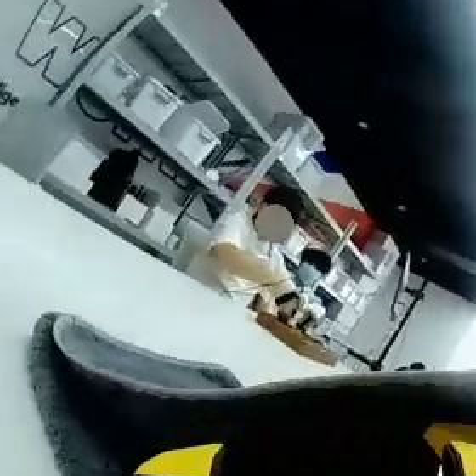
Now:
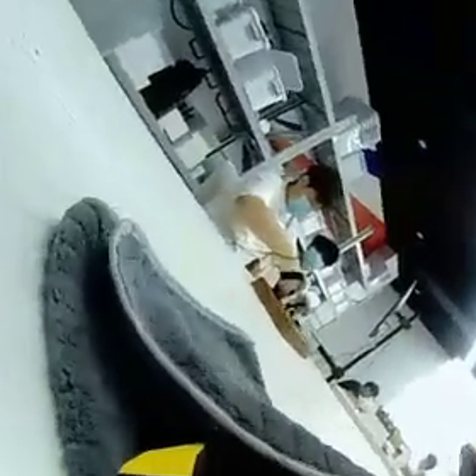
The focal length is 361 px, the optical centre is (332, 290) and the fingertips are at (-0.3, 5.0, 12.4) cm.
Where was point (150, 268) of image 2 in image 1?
[104, 343]
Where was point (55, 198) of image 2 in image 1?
[27, 320]
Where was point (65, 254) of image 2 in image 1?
[38, 356]
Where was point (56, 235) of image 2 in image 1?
[31, 346]
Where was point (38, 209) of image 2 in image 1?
[15, 333]
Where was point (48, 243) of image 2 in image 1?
[27, 354]
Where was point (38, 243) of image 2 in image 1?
[20, 357]
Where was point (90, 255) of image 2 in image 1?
[54, 348]
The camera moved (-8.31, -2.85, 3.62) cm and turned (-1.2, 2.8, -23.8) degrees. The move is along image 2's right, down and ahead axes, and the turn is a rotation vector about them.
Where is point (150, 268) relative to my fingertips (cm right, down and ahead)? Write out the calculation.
Match in image 1: (104, 343)
Lens distortion: too large to triangulate
Depth by eye ≈ 18.5 cm
Right of the camera ≈ -10.3 cm
Down from the camera ≈ -1.2 cm
From the fingertips = (right, down, depth) − fingertips = (-10.3, -1.2, 18.5) − (-0.3, 5.0, 12.4) = (-10.0, -6.2, 6.1) cm
Would the fingertips close on that exact spot? no
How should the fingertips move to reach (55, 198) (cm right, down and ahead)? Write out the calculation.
Match in image 1: (27, 320)
Lens distortion: too large to triangulate
Depth by eye ≈ 17.1 cm
Right of the camera ≈ -17.4 cm
Down from the camera ≈ -5.8 cm
From the fingertips = (right, down, depth) − fingertips = (-17.4, -5.8, 17.1) − (-0.3, 5.0, 12.4) = (-17.1, -10.8, 4.7) cm
Would the fingertips close on that exact spot? no
